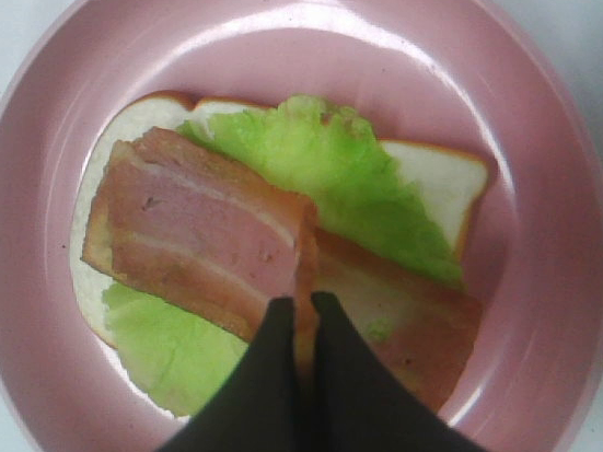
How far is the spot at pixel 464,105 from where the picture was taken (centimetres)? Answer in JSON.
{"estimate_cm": 17.8}
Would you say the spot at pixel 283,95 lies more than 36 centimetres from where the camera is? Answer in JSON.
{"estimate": false}
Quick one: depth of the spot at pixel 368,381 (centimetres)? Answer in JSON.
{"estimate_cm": 8.4}
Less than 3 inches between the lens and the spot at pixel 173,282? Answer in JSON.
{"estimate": false}
